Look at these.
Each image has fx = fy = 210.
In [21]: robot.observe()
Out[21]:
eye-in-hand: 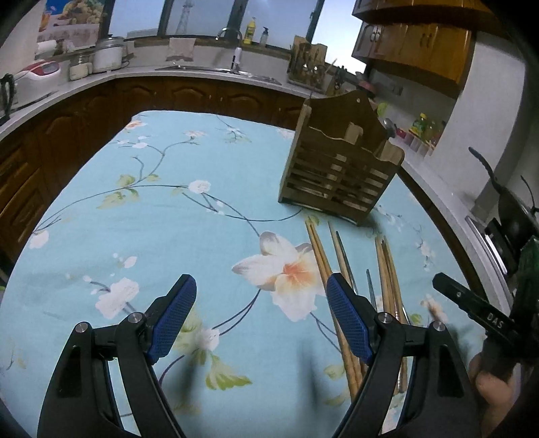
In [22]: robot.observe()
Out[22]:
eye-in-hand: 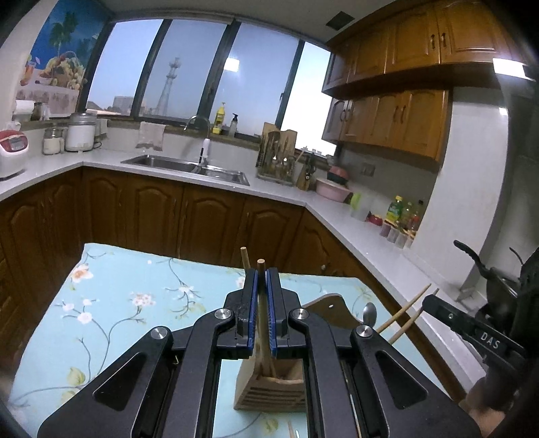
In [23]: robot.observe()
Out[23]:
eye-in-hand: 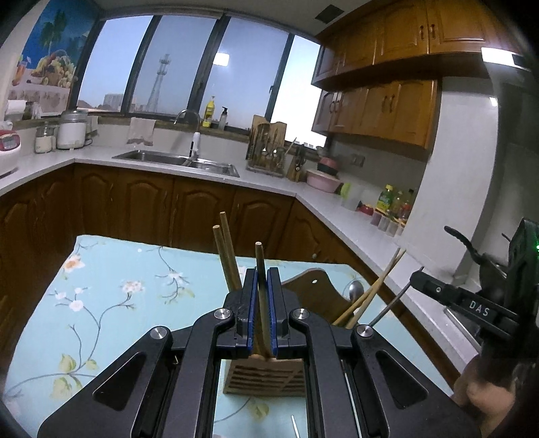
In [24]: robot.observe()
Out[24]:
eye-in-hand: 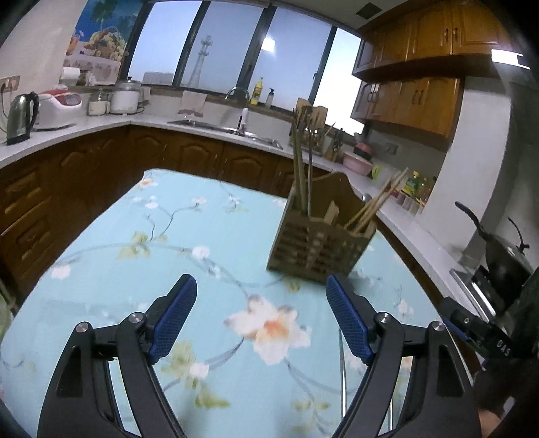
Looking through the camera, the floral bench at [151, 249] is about 30.3 centimetres away.
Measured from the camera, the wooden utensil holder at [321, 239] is 31.1 centimetres away.
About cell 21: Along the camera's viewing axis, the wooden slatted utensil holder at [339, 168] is 25.2 centimetres out.
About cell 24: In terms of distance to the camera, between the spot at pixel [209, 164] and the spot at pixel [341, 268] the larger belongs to the spot at pixel [209, 164].
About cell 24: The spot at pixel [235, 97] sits 159.2 centimetres from the camera.
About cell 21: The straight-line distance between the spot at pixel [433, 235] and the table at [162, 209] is 55.0 centimetres.
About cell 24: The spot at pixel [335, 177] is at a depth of 33.1 centimetres.
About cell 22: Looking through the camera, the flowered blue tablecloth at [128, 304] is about 30.4 centimetres away.
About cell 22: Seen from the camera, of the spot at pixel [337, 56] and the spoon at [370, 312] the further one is the spot at pixel [337, 56].
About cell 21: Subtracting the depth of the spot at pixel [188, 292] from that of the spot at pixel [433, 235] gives 26.3 centimetres.
